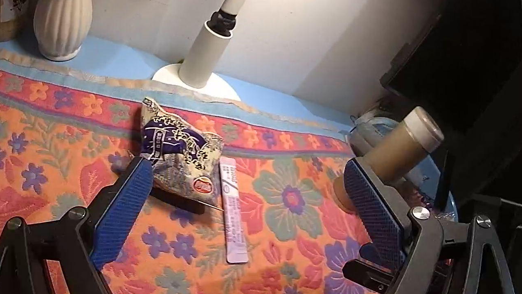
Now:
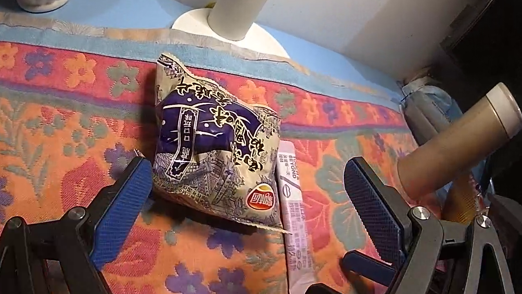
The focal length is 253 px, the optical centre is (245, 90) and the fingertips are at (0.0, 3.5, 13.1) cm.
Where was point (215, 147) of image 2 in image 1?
[174, 152]
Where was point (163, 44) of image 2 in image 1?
[146, 90]
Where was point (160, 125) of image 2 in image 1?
[143, 139]
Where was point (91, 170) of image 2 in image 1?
[99, 166]
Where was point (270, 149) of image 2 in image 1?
[212, 158]
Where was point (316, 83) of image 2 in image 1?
[258, 118]
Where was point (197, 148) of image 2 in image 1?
[163, 151]
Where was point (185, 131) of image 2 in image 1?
[157, 142]
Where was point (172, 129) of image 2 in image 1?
[149, 141]
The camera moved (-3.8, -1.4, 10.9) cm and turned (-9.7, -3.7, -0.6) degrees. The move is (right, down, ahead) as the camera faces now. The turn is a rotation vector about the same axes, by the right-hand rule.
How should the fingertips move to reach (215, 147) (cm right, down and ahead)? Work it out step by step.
Same point in image 1: (174, 152)
Lens distortion: too large to triangulate
Depth by eye ≈ 14.3 cm
Right of the camera = (x - centre x) · depth / focal length = (215 - 245) · 14.3 / 253 = -1.7 cm
Down from the camera = (y - centre y) · depth / focal length = (147 - 90) · 14.3 / 253 = 3.2 cm
Offset = (right, down, depth) - fingertips = (-1.7, 3.2, 14.3) - (0.0, 3.5, 13.1) = (-1.7, -0.3, 1.2) cm
Would closing now pinch that exact spot? maybe
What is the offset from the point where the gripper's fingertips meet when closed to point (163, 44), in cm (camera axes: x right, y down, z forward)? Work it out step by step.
Same point in image 1: (146, 90)
Lens distortion: small
Corrected for the turn = (146, 90) rotated by (9.7, 3.7, 0.6) degrees = (163, 46)
Parallax in y = 46 - 44 = 2 px, too small to triangulate
Depth by eye ≈ 22.1 cm
Right of the camera ≈ -7.5 cm
Down from the camera ≈ -4.3 cm
Offset = (right, down, depth) - fingertips = (-7.5, -4.3, 22.1) - (0.0, 3.5, 13.1) = (-7.5, -7.8, 9.0) cm
Would closing now pinch that exact spot? no
